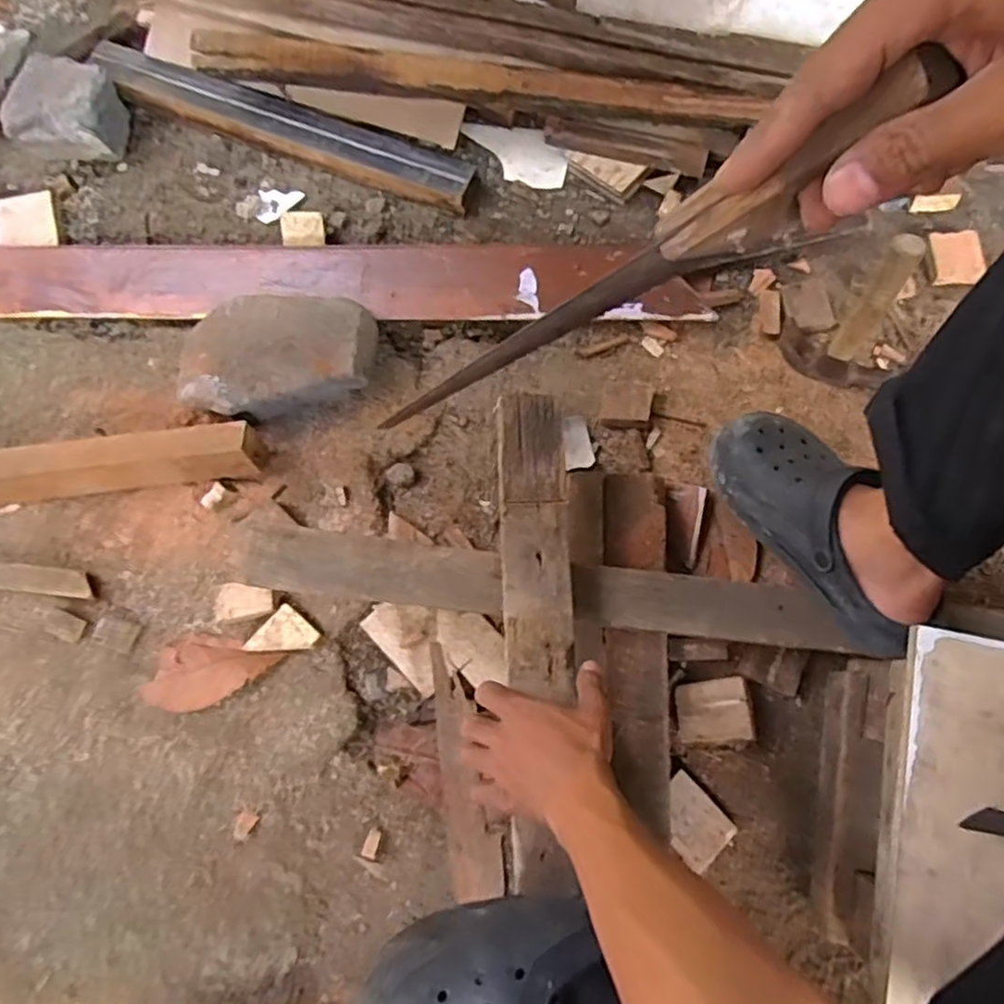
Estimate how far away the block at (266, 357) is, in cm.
79.5
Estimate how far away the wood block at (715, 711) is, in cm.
68.1
